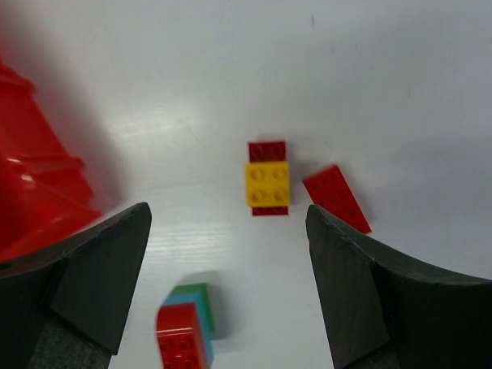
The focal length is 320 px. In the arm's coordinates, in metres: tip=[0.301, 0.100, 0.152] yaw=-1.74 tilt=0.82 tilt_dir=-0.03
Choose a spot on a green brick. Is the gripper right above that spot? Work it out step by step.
Green brick: at (189, 288)
Spot straight below the gripper: (251, 189)
Offset right in the image ≈ -0.064 m
Offset up in the image ≈ -0.100 m
Image right, in the arm's axes = (cos(yaw), sin(yaw)) = (cos(-1.74), sin(-1.74)) = (-0.168, -0.986)
Image up, in the arm's axes = (-sin(yaw), cos(yaw)) = (0.986, -0.168)
Move = offset right × image right + offset up × image up = -0.064 × (-0.168, -0.986) + (-0.100) × (0.986, -0.168) = (-0.088, 0.080) m
New position = tip + move = (0.301, 0.100) + (-0.088, 0.080) = (0.213, 0.180) m
Length of the move = √((-0.088)² + 0.080²) = 0.119 m
Lined up (within 0.02 m)? 0.119 ≥ 0.02, so no
